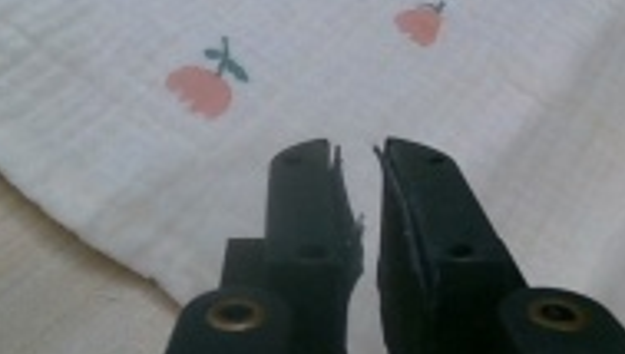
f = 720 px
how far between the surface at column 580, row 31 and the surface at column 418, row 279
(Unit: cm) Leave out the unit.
19.0
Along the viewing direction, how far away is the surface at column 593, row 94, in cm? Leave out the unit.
22.3
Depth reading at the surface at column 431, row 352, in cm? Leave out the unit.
7.7
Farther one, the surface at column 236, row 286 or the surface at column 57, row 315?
surface at column 57, row 315
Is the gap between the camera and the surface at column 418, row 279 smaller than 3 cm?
no
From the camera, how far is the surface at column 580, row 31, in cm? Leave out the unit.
24.2
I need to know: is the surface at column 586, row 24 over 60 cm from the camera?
no
